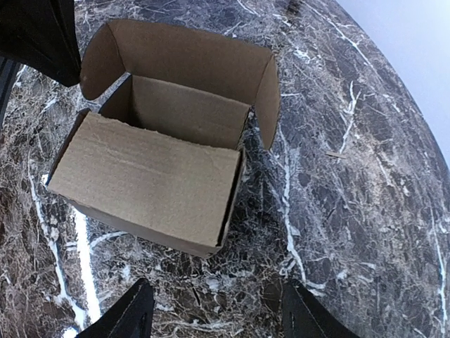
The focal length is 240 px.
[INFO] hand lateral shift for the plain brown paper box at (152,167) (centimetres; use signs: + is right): -3.8
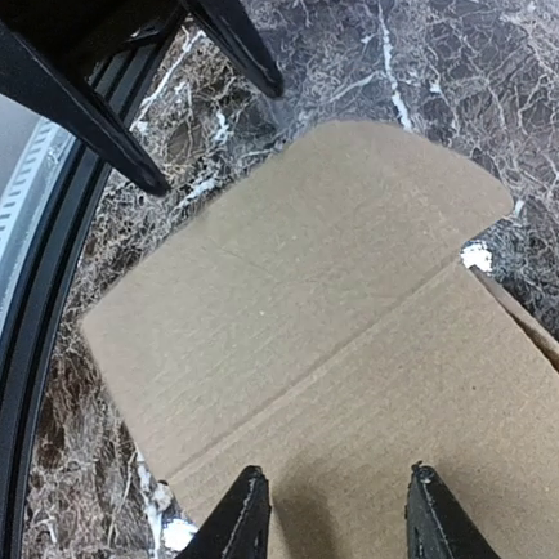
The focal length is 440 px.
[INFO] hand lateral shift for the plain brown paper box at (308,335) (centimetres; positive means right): -0.8
